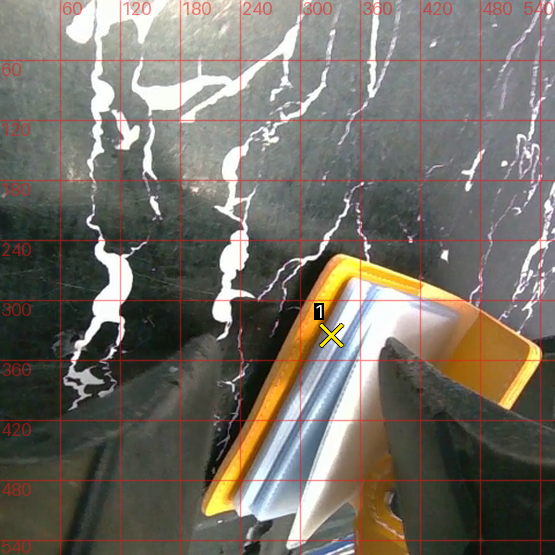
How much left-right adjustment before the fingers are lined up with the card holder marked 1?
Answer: 1.1 centimeters to the right
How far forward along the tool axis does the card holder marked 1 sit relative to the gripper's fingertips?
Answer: 0.9 centimeters
